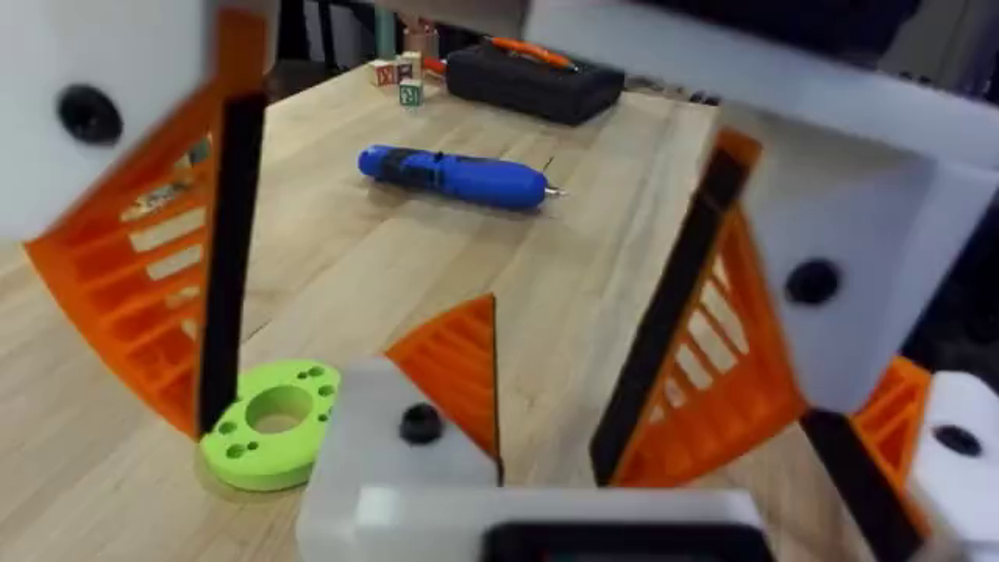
(1) the black case located at (x=531, y=78) how wide
[centimetres]
Solution: Roughly 7.3 cm.
(2) When you look at this photo, can you tell me which of the two, the black case located at (x=531, y=78) or the blue screwdriver located at (x=453, y=177), is positioned farther away from the camera that took it?
Solution: The black case.
(3) how long the black case located at (x=531, y=78) in real life
[centimetres]
Solution: Roughly 25.9 cm.
